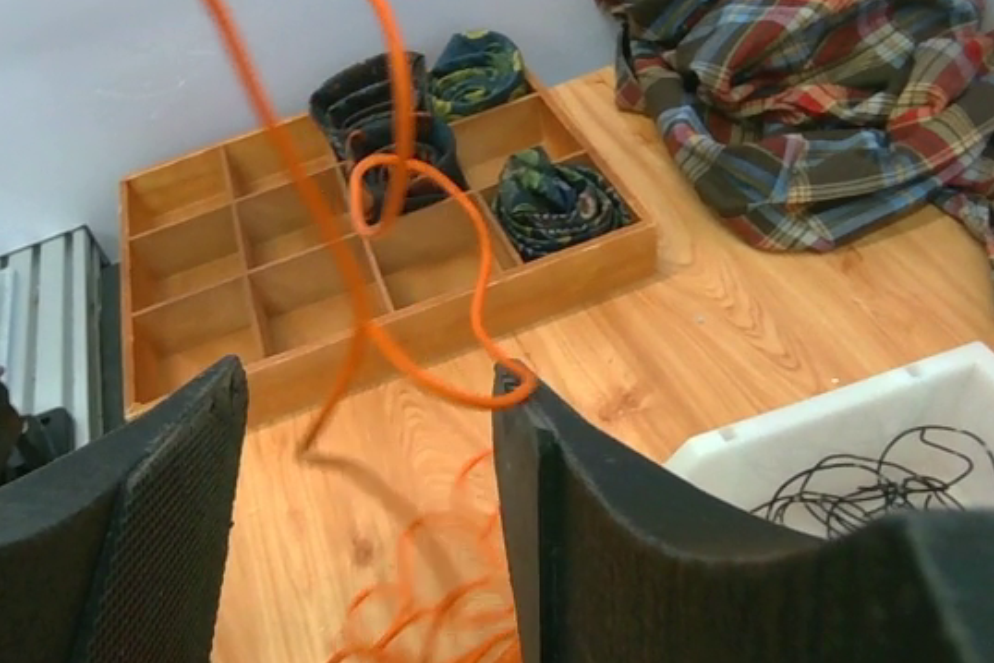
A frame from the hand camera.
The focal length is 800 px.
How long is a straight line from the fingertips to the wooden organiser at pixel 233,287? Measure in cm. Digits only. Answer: 41.0
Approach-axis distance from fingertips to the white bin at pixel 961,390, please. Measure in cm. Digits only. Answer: 11.0
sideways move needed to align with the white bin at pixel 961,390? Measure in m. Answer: 0.259 to the right
